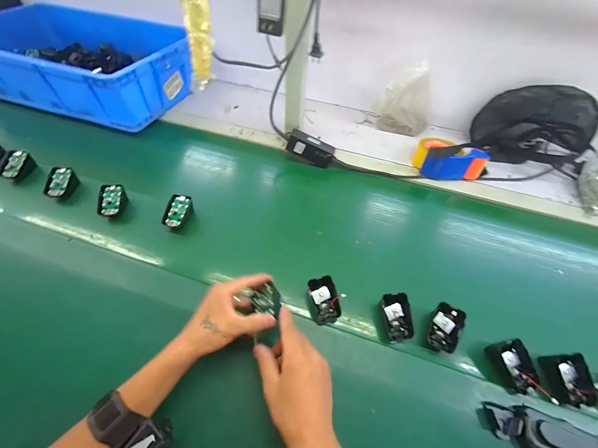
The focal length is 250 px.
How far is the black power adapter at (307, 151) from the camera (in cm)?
61.6
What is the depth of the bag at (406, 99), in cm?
70.4
